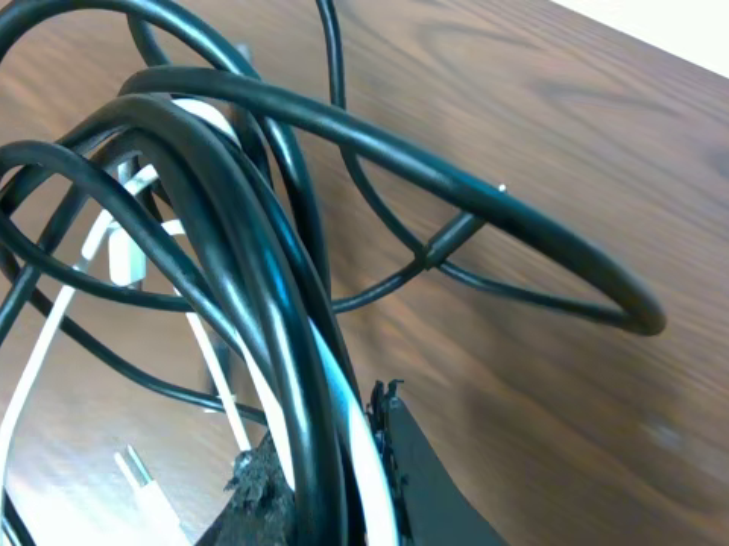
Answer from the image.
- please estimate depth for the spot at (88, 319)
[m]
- approx. 0.268 m
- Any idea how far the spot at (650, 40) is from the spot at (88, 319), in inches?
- approx. 18.9 in
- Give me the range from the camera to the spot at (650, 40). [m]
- approx. 0.427 m
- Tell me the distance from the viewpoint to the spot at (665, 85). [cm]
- approx. 40.7 cm
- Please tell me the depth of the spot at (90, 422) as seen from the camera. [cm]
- approx. 24.6 cm
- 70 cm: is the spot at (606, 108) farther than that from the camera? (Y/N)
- N
